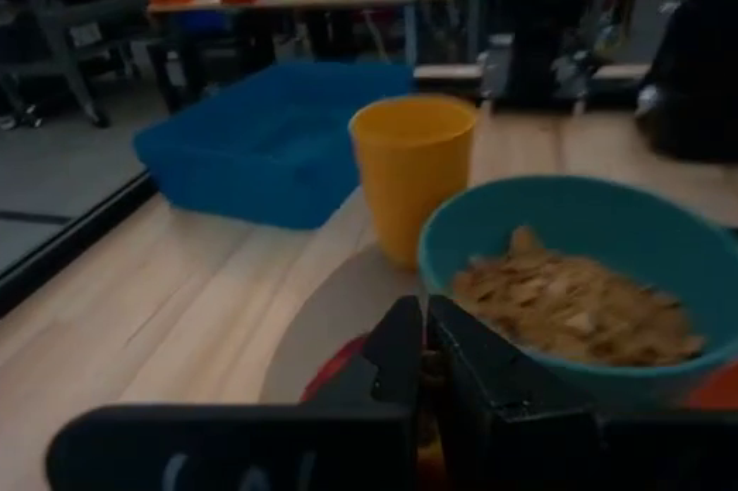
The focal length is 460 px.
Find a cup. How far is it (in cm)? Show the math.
Position in the image: (411, 130)
Opposite edges: (365, 191), (469, 167)
Apparent size = sqrt((469 - 365)^2 + (191 - 167)^2) = 107 px
Actual size ≈ 6.8 cm
Depth = focal length * actual size / apparent size = 460 * 6.8 / 107 = 29.2 cm
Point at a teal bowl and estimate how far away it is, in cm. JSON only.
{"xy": [603, 220], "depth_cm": 27.1}
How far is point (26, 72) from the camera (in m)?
3.089
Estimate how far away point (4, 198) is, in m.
2.333
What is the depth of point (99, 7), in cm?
314.5
